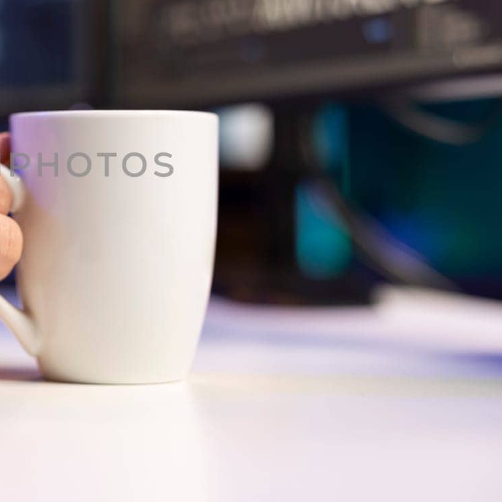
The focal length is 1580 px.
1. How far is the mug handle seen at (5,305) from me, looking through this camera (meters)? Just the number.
0.617
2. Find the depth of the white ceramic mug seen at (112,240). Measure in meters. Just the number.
0.601
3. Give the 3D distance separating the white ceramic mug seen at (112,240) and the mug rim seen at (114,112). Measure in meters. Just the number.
0.049
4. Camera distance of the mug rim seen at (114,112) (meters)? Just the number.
0.600
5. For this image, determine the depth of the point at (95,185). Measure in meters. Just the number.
0.601
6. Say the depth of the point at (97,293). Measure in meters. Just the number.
0.604
